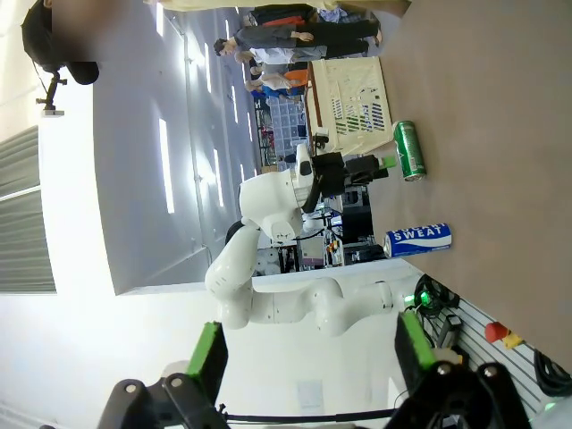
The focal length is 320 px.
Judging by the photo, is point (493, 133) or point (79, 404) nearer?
point (493, 133)

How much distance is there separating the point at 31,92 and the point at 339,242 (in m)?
3.62

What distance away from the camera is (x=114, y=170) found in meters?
2.50

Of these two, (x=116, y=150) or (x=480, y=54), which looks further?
(x=116, y=150)

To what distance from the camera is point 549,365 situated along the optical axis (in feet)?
1.22

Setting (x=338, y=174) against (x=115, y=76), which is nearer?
(x=338, y=174)

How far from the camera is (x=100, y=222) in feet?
7.35

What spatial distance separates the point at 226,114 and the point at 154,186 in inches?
114.32

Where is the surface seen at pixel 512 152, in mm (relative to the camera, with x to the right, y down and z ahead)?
(273, -85, 328)

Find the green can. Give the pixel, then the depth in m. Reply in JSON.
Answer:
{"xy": [409, 152], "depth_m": 0.636}

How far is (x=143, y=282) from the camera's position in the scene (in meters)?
2.75

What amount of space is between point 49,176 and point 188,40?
3178mm

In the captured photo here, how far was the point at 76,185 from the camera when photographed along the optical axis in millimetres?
2217

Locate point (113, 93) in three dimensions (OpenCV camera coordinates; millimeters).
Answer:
(-1610, -1164, 2480)

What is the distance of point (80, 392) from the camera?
2366 millimetres

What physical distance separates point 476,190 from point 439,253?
20.7 cm

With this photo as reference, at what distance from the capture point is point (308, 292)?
1.03m

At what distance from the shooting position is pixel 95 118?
7.302ft
